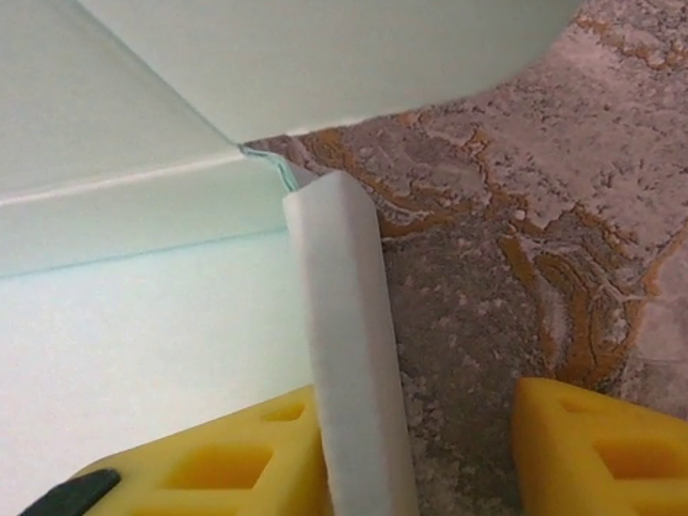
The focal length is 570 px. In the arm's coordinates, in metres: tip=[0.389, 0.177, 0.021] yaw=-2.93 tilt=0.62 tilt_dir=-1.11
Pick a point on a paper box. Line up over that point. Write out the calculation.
Paper box: at (114, 266)
Where the gripper would land: (435, 408)
Offset right in the image ≈ -0.064 m
Offset up in the image ≈ 0.025 m
Image right, in the arm's axes = (cos(yaw), sin(yaw)) = (cos(-2.93), sin(-2.93)) = (-0.978, -0.210)
Image up, in the arm's axes = (-sin(yaw), cos(yaw)) = (0.210, -0.978)
Move = offset right * image right + offset up * image up = -0.064 * (-0.978, -0.210) + 0.025 * (0.210, -0.978) = (0.068, -0.011) m
Target = tip + move = (0.389, 0.177) + (0.068, -0.011) = (0.457, 0.166) m
Distance to move = sqrt(0.068^2 + (-0.011)^2) = 0.069 m
Already lined up (within 0.02 m)? 0.069 >= 0.02, so no
